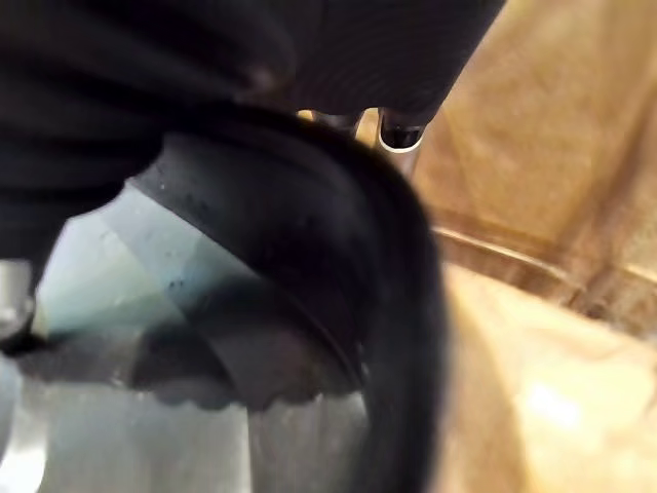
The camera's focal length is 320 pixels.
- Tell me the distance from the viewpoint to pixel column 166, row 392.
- about 14.8 centimetres
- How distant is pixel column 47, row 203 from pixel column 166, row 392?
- about 11.1 centimetres
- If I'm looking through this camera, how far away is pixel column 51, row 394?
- about 14.8 centimetres
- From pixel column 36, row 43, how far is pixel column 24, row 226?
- about 4.2 centimetres
